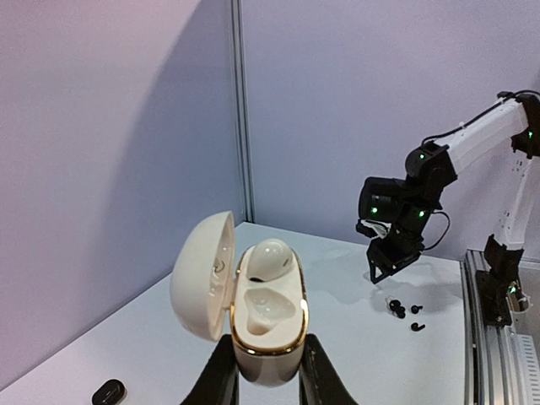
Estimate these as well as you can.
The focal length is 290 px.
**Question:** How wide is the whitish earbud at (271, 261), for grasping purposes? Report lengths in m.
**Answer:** Roughly 0.015 meters.

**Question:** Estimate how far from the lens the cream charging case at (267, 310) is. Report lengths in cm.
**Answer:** About 8.2 centimeters.

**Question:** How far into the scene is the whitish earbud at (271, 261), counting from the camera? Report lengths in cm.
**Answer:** 9.3 centimeters or so.

